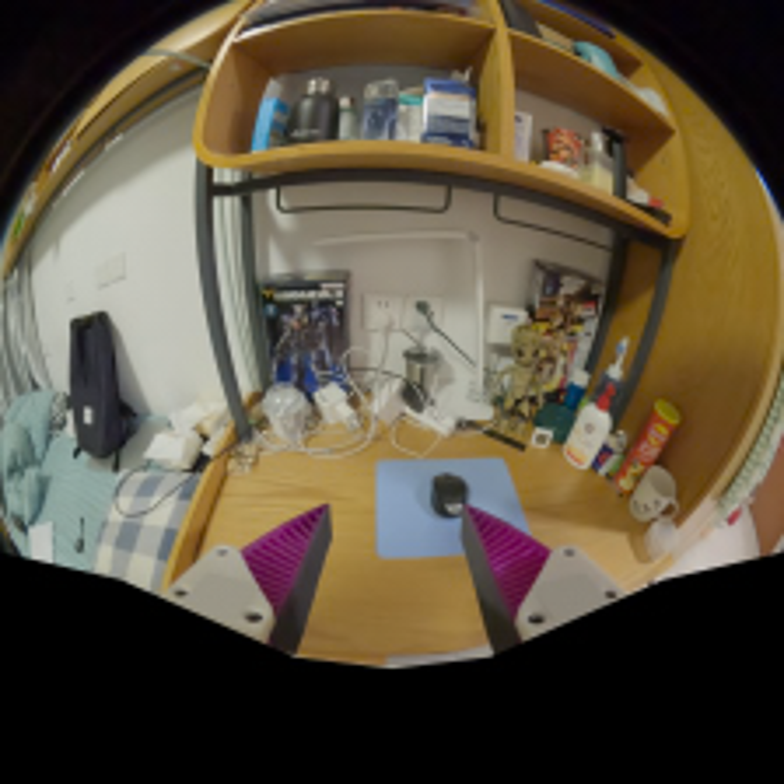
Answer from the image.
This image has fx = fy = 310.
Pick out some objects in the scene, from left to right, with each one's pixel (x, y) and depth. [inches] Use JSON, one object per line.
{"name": "blue mouse pad", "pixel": [407, 523], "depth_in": 19.0}
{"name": "white power strip", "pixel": [439, 421], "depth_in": 25.7}
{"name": "black computer mouse", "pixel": [449, 495], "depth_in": 19.0}
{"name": "white desk lamp", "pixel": [470, 404], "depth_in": 28.9}
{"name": "gold robot figurine", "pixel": [533, 355], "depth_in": 24.9}

